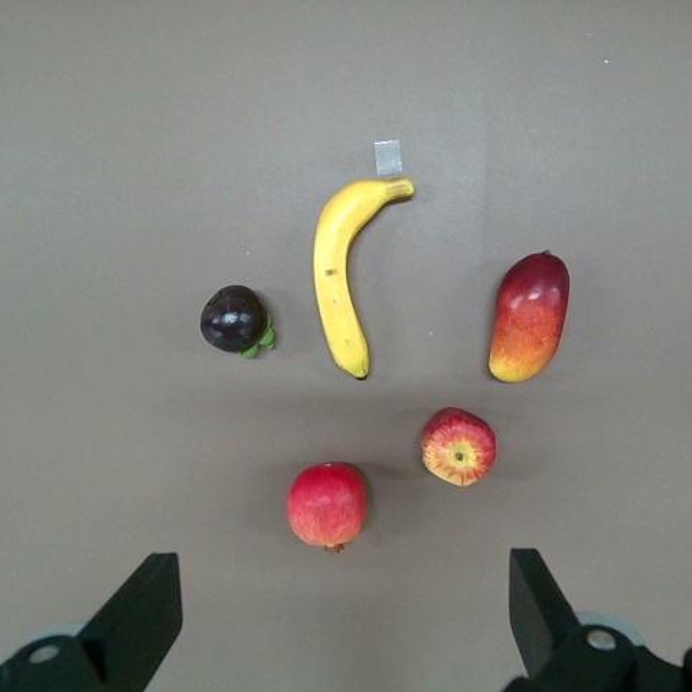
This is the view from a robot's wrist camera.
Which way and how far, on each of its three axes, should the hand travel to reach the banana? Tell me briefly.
Go 2.7 cm to the left, 10.1 cm up and 36.1 cm forward.
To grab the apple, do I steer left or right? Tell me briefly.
Right, judging by the image.
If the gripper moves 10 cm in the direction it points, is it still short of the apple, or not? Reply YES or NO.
YES
